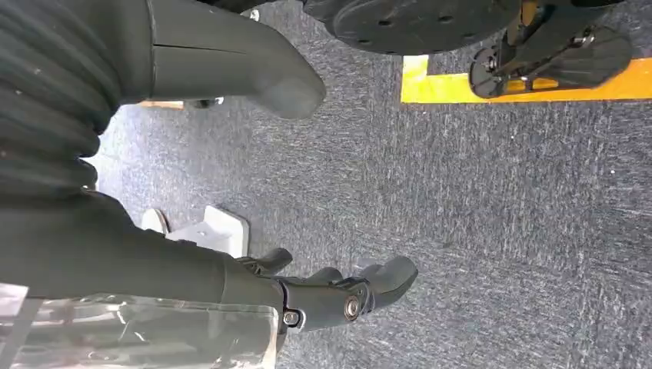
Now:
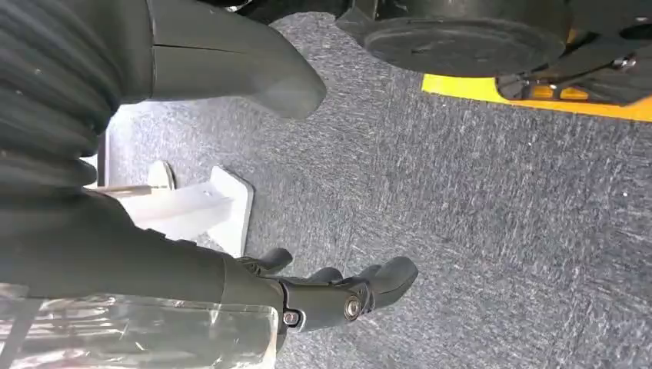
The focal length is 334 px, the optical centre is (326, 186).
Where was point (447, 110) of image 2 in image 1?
[427, 117]
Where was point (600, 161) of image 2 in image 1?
[582, 144]
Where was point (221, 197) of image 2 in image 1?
[216, 235]
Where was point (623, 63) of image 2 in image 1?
[583, 40]
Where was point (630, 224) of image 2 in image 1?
[624, 200]
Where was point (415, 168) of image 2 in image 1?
[406, 178]
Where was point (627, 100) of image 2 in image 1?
[596, 81]
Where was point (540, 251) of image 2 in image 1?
[541, 241]
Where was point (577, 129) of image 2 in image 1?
[555, 116]
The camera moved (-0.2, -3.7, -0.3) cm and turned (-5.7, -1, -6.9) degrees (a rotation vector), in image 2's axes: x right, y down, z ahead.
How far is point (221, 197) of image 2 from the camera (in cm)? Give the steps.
Same point in image 1: (216, 235)
Lens distortion: small
Without the rotation = (216, 235) rotated by (5.7, 1, 6.9) degrees = (220, 188)
Parallax in y = 188 - 197 = -9 px, too small to triangulate
Depth ≈ 148.0 cm
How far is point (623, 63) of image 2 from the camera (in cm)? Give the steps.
Same point in image 1: (583, 40)
Lens distortion: small
Without the rotation = (583, 40) rotated by (5.7, 1, 6.9) degrees = (623, 31)
Parallax in y = 31 - 63 = -32 px
Pixels from centre = 31 - 186 = -155 px
Depth = (focal length * move down - pixels from centre * move ahead) / parallax = (334 * (-3.7) - (-155) * (-0.3)) / (-32) = (-1235.8 - 46.5) / (-32) = -1282.3 / (-32) = 40.1 cm
